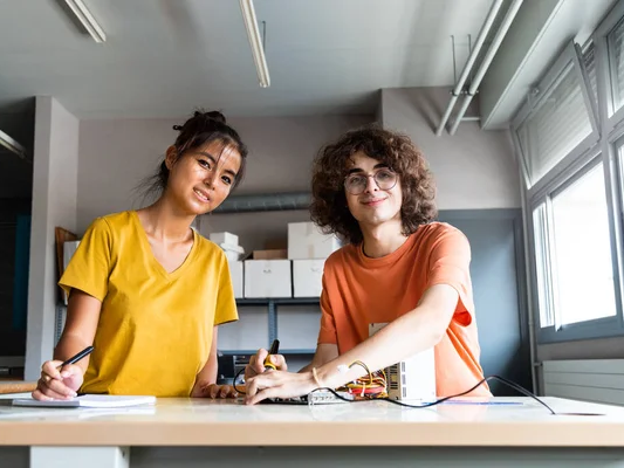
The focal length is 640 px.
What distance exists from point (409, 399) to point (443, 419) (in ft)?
1.25

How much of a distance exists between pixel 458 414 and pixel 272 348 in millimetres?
555

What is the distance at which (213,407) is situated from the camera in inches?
40.8

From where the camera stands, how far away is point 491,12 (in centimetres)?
329

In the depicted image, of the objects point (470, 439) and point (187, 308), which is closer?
point (470, 439)

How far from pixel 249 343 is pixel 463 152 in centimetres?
236

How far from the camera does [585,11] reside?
3429 millimetres

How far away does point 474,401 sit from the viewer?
110 centimetres

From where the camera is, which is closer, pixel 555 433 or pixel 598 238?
pixel 555 433

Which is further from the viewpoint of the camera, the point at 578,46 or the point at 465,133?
the point at 465,133

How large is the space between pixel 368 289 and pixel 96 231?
650 millimetres

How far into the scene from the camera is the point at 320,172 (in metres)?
1.83

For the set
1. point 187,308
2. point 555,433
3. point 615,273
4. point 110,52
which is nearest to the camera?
point 555,433

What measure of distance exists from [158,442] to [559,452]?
469 mm

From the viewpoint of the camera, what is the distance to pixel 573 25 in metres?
3.58

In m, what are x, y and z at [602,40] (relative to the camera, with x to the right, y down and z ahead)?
(1.64, -1.09, 3.61)

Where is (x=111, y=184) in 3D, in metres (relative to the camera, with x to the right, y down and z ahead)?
(-1.80, -0.45, 5.82)

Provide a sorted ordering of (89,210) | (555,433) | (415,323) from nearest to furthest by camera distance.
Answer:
(555,433) → (415,323) → (89,210)

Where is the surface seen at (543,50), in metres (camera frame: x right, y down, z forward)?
(1.42, -1.12, 3.91)

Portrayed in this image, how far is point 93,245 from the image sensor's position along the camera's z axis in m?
1.40

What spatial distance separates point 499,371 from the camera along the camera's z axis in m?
5.01

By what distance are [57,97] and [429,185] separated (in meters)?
4.53

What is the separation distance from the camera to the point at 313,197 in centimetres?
191
